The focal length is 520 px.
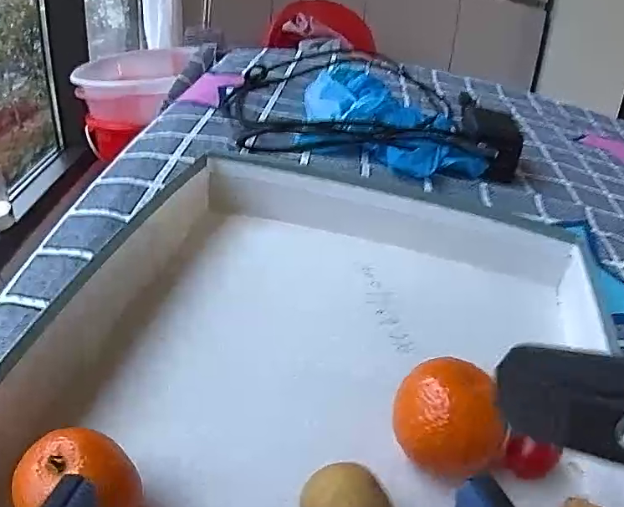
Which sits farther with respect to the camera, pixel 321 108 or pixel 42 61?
pixel 42 61

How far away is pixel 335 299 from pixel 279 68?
380mm

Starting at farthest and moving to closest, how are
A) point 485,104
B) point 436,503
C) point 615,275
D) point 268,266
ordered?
point 485,104 > point 615,275 > point 268,266 > point 436,503

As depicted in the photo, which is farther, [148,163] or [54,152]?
[54,152]

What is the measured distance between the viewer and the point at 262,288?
0.762 ft

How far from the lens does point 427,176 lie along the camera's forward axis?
343 millimetres

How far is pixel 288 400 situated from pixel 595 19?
165.1 cm

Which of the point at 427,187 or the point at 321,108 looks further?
the point at 321,108

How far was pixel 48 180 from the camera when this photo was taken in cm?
108.1

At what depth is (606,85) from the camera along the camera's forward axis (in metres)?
1.409

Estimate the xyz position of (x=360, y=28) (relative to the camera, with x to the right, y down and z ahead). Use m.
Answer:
(0.135, -0.611, 1.294)

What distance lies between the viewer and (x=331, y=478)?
130 mm

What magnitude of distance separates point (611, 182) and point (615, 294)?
199 millimetres

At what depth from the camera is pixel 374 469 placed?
159 mm

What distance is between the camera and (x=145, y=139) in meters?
0.358

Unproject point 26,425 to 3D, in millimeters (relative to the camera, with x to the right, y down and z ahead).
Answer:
(-98, 56, 149)

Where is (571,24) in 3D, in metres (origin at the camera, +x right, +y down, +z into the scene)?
(0.808, -0.748, 1.354)

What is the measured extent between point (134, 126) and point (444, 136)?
85.3 cm

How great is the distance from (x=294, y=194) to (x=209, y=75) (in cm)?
29.6

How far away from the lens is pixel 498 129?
0.360 m

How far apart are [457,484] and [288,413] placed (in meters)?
0.065

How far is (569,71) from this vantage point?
4.711ft

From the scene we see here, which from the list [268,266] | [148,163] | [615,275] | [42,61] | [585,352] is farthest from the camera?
[42,61]
